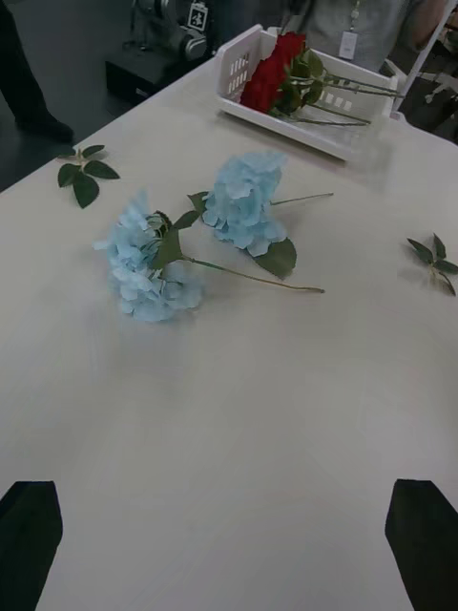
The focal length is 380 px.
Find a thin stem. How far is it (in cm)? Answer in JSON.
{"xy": [196, 262], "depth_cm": 51.7}
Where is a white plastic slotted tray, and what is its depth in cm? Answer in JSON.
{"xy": [239, 60], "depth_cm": 84.0}
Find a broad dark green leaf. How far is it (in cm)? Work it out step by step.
Location: (85, 189)
Edges: (74, 193), (96, 182)
Size in pixels = √((96 - 74)² + (193 - 182)²) = 25 px
Physical size ≈ 4.0 cm
Distance from the camera = focal length · physical size / size in pixels = 380 · 4.0 / 25 = 60.8 cm
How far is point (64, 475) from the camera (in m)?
0.34
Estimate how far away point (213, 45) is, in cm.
241.1
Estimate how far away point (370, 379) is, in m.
0.48
